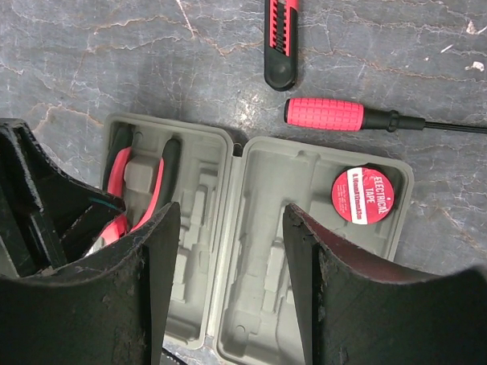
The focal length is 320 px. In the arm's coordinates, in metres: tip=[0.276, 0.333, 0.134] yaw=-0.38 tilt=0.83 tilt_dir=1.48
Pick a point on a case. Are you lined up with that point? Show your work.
Case: pixel (231, 290)
Going straight down, the gripper lands at: (274, 179)
Offset right in the image ≈ -0.040 m
Offset up in the image ≈ -0.105 m
Image right, in the arm's axes = (cos(yaw), sin(yaw)) = (cos(-0.38), sin(-0.38)) = (0.929, -0.371)
Image up, in the arm's axes = (-sin(yaw), cos(yaw)) = (0.371, 0.929)
Move = offset right × image right + offset up × image up = -0.040 × (0.929, -0.371) + (-0.105) × (0.371, 0.929) = (-0.076, -0.083) m
Target = tip + move = (0.276, 0.333) + (-0.076, -0.083) = (0.200, 0.250) m
Distance to move = √((-0.076)² + (-0.083)²) = 0.113 m
Lined up (within 0.02 m)? 0.113 ≥ 0.02, so no
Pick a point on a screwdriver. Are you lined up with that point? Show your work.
Screwdriver: pixel (315, 113)
Going straight down, the gripper lands at: (274, 179)
Offset right in the image ≈ 0.034 m
Offset up in the image ≈ 0.051 m
Image right, in the arm's axes = (cos(yaw), sin(yaw)) = (cos(-0.38), sin(-0.38)) = (0.929, -0.371)
Image up, in the arm's axes = (-sin(yaw), cos(yaw)) = (0.371, 0.929)
Move = offset right × image right + offset up × image up = 0.034 × (0.929, -0.371) + 0.051 × (0.371, 0.929) = (0.051, 0.035) m
Target = tip + move = (0.276, 0.333) + (0.051, 0.035) = (0.327, 0.368) m
Distance to move = √(0.051² + 0.035²) = 0.062 m
Lined up (within 0.02 m)? 0.062 ≥ 0.02, so no
